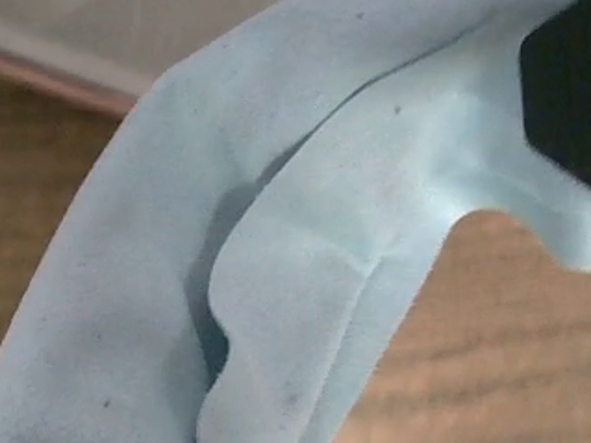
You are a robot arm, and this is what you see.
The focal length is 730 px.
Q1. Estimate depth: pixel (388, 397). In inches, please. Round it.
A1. 6

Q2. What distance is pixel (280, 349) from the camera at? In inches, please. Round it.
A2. 4

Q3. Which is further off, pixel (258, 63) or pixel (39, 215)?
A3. pixel (39, 215)

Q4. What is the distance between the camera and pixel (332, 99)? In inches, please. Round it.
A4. 4

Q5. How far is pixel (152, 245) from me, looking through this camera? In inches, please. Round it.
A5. 4

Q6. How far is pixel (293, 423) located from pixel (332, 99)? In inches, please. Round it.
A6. 2

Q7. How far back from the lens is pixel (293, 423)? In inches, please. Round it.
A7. 4

